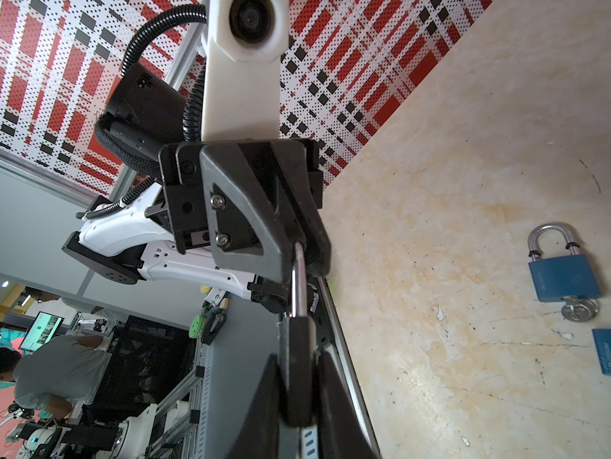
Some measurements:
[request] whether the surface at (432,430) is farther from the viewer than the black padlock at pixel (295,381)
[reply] yep
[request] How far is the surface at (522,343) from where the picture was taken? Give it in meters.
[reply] It's roughly 0.282 m from the lens.
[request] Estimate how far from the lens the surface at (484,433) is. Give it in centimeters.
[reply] About 27.5 cm from the camera.
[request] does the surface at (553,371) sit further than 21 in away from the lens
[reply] nope
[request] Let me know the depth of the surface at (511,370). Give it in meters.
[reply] About 0.280 m.
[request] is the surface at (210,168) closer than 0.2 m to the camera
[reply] yep
